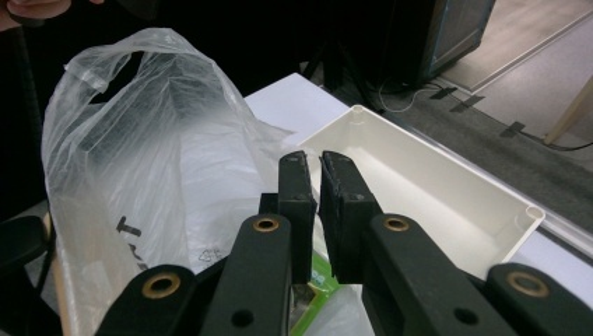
camera depth of the bag seen at (141, 140) (metres): 0.3
the tray seen at (435, 189) observed depth (metres): 0.5
front-most of the surface at (179, 123), the surface at (499, 83): surface at (179, 123)
the surface at (488, 163) depth (from camera) (metres): 1.3
Euclidean the bag seen at (141, 140)–the tray seen at (435, 189) (metres): 0.4
the surface at (568, 143) distance from viewpoint (metres): 1.4
nearer the camera, the surface at (498, 46) or the surface at (306, 72): surface at (306, 72)
